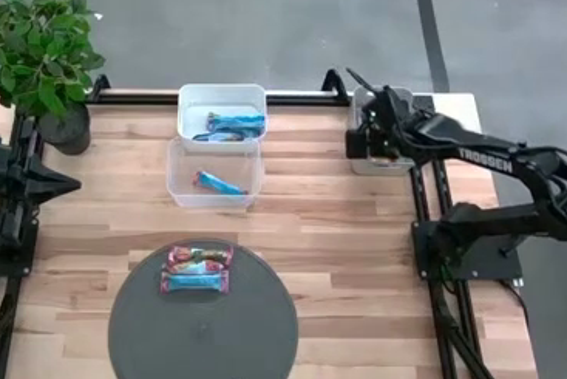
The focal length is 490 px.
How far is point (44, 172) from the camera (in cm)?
71.6
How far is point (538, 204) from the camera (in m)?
0.693
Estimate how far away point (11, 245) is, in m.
0.692
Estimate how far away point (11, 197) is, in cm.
70.4
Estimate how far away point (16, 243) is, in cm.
68.2
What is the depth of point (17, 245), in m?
0.690
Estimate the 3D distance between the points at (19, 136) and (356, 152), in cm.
64.2
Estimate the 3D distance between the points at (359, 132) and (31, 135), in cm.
63.1
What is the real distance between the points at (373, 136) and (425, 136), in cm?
19.9
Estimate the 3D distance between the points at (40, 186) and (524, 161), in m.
0.689
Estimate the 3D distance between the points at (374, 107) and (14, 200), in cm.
62.8
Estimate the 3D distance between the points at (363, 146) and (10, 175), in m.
0.672
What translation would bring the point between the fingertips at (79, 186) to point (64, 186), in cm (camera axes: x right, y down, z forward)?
-1.9, 0.0, -1.2
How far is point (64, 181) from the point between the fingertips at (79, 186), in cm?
2.3
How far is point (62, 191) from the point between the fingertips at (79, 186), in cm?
2.6
